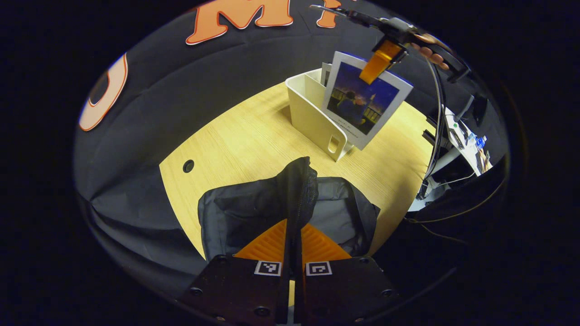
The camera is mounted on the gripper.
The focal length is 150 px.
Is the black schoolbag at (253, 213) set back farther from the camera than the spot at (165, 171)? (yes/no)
no
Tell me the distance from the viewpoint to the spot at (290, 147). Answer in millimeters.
469 millimeters
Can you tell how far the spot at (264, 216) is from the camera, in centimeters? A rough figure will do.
34 centimeters
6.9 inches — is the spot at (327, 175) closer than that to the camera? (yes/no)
no
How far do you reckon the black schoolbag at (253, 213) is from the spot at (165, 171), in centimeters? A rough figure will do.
47 centimeters
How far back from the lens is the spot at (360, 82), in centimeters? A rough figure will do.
21 centimeters
